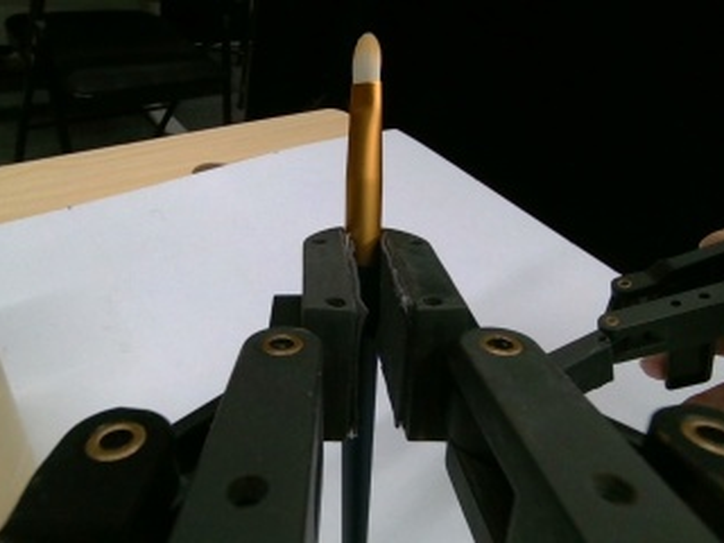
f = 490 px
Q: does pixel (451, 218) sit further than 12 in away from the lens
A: yes
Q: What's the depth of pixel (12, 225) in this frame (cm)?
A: 33.0 cm
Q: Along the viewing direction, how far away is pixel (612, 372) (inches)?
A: 7.9 in
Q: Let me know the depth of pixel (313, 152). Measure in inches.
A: 20.4 in
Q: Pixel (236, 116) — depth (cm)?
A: 180.5 cm
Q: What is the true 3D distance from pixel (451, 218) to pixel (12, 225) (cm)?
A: 37.3 cm
